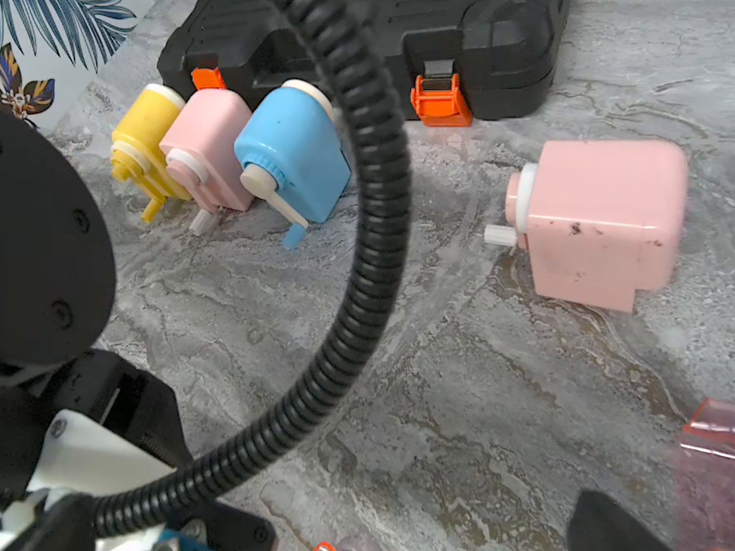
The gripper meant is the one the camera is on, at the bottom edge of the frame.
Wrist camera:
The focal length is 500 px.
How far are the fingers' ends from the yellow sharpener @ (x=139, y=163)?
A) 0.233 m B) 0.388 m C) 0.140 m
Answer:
B)
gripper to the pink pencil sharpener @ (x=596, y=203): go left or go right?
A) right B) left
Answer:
A)
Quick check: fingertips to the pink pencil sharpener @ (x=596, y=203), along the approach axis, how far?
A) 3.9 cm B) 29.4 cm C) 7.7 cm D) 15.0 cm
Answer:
D)
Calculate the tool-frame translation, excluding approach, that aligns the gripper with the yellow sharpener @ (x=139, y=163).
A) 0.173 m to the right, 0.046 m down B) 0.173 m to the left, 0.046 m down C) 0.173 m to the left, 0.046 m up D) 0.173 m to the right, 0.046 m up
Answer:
B)
